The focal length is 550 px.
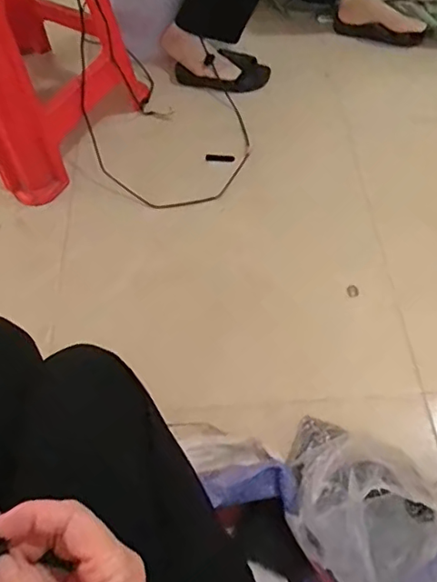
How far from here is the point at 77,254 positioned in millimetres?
1015

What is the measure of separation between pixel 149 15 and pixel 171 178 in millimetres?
434

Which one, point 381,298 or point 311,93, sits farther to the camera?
point 311,93

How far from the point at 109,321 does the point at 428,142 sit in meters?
0.778

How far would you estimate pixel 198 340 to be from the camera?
3.122 feet

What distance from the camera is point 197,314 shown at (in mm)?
971

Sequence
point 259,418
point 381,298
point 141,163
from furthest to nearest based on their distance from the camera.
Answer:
1. point 141,163
2. point 381,298
3. point 259,418

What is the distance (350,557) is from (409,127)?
878mm

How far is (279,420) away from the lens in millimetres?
873

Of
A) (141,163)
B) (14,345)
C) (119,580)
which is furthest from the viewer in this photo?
(141,163)

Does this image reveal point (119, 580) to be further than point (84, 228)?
No

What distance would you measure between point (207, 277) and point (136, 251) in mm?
142

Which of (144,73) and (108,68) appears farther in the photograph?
(144,73)

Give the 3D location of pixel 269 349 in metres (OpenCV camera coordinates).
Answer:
(0.083, 0.090, 0.929)

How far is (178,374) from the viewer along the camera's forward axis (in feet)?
3.034

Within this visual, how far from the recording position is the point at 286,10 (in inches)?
48.92

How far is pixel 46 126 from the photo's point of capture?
1002mm

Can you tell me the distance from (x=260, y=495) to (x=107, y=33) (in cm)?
88.4

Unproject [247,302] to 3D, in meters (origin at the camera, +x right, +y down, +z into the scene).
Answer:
(0.050, 0.016, 0.969)

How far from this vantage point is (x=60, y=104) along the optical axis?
97.0cm

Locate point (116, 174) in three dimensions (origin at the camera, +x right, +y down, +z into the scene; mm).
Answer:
(-201, -231, 1063)

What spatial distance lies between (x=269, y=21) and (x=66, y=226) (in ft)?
2.280

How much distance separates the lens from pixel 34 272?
1.006 m
